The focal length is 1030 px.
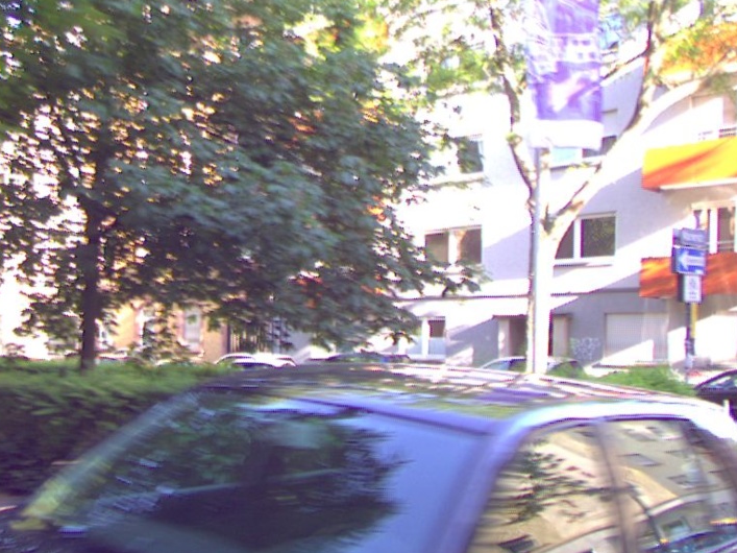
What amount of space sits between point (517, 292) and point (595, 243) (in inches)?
183

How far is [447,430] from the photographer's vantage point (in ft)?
9.63

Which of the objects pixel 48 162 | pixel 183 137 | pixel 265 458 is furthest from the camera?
pixel 48 162

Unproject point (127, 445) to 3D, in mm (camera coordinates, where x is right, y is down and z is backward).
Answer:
(-795, 532, -3326)

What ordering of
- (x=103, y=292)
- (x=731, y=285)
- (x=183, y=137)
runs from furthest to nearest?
(x=731, y=285) → (x=103, y=292) → (x=183, y=137)

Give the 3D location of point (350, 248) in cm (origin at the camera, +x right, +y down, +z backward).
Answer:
(-27, -33, -1297)

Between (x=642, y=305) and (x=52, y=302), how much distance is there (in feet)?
59.7

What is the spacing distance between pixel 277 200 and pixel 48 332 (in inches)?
420

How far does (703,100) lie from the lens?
30.0 meters

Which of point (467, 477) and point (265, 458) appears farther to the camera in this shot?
point (467, 477)

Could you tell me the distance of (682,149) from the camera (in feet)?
94.8

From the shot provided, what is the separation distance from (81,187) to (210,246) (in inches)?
105

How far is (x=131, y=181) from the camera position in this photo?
389 inches

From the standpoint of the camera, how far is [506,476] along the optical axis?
4181mm

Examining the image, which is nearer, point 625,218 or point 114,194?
point 114,194

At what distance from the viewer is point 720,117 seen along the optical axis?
29.8 m

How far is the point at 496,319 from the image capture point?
33.2 m

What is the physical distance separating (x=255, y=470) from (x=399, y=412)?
4.01 feet

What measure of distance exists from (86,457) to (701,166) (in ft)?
89.0

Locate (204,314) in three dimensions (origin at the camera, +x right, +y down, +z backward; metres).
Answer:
(-3.04, 0.66, -18.91)

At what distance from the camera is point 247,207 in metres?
9.88

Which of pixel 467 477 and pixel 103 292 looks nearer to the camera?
pixel 467 477

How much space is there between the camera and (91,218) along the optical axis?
46.4 ft
